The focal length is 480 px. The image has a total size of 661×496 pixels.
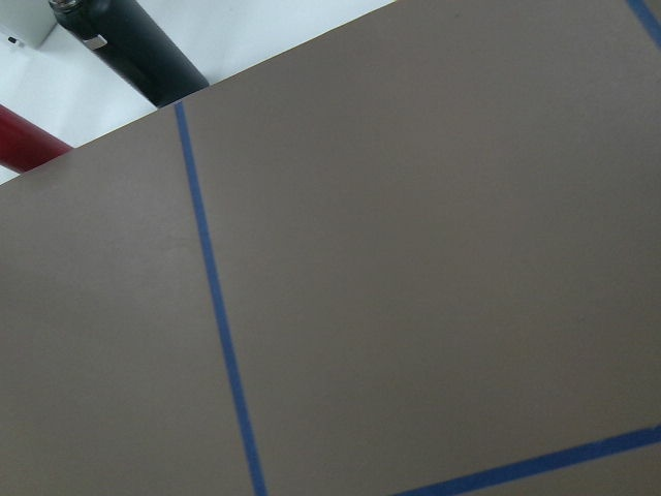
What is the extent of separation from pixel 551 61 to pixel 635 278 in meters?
0.183

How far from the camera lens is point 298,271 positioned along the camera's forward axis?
0.397 m

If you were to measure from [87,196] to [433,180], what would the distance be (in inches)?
13.54

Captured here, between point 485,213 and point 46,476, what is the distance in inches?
16.95

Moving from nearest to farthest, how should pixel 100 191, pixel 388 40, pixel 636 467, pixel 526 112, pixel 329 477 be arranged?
pixel 636 467 → pixel 329 477 → pixel 526 112 → pixel 388 40 → pixel 100 191

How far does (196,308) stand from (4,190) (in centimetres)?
29.0

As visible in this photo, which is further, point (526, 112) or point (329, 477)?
point (526, 112)

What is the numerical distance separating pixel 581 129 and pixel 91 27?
1.470ft

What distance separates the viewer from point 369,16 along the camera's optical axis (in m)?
0.447

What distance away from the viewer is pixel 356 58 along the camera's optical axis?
437mm

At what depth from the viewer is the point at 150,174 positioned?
1.543 ft

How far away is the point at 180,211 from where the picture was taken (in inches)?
17.65

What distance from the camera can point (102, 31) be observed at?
0.467m

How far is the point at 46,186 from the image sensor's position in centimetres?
50.7

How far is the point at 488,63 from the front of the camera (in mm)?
398

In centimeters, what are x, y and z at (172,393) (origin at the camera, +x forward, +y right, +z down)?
(40.0, -13.2, 11.9)

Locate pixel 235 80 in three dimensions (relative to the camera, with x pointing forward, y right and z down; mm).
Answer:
(472, -93, -168)

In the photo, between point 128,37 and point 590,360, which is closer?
point 590,360

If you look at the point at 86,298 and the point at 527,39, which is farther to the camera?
the point at 86,298

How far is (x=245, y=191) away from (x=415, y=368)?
213 mm

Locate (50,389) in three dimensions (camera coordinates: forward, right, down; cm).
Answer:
(43.7, -25.6, 12.6)

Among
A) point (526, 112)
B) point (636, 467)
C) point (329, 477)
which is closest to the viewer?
point (636, 467)

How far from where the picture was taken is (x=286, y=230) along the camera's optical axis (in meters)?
0.410
